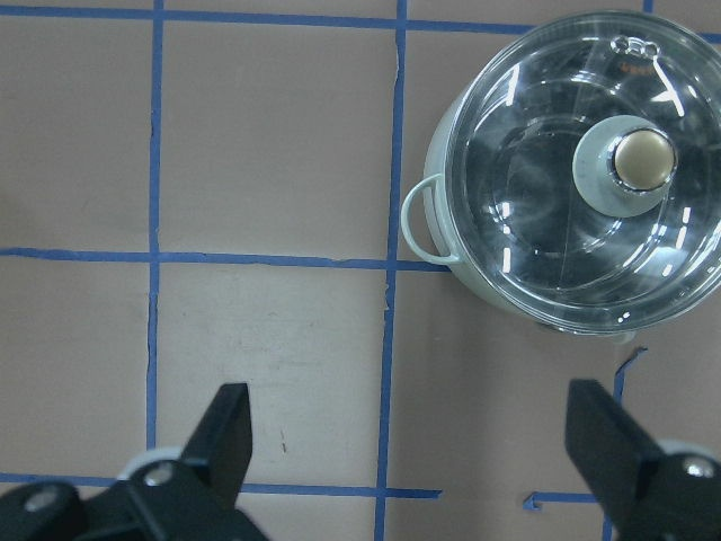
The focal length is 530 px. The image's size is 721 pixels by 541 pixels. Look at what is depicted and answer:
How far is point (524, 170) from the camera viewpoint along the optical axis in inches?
16.24

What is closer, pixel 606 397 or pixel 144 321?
pixel 606 397

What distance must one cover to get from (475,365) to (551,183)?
20.9 cm

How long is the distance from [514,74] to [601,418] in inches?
12.84

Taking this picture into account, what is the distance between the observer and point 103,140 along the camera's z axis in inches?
20.43

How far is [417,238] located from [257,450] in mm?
271

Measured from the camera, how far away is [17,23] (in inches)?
20.18

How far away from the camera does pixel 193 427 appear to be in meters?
0.538

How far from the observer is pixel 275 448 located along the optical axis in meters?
0.539

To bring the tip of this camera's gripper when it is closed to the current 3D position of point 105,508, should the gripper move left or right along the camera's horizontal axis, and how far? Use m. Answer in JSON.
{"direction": "left", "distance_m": 0.061}

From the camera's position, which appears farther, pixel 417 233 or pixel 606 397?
pixel 417 233

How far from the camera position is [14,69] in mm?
515

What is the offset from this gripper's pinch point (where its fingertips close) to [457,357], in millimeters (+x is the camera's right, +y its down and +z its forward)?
(78, 52, 375)

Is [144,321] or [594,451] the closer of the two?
[594,451]

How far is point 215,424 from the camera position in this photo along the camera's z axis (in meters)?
0.120

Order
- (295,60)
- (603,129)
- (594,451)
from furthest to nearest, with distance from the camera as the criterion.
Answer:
(295,60) → (603,129) → (594,451)

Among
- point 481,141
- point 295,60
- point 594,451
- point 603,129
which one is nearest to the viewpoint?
point 594,451

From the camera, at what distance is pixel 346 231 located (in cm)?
52.6

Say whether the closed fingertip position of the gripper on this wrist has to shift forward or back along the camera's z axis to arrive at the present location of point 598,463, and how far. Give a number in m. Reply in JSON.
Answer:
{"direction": "back", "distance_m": 0.035}

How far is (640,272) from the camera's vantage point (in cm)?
41.9

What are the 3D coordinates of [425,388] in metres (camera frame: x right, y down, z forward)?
(0.056, 0.122, 0.536)

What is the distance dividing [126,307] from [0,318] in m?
0.129

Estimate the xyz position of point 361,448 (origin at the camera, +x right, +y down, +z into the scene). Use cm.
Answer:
(-0.9, 18.4, 54.0)

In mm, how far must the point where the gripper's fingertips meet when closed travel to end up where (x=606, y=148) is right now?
259

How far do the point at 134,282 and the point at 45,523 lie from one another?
18.81 inches

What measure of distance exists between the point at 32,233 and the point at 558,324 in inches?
19.73

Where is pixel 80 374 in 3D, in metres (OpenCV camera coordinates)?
(-0.293, 0.108, 0.533)
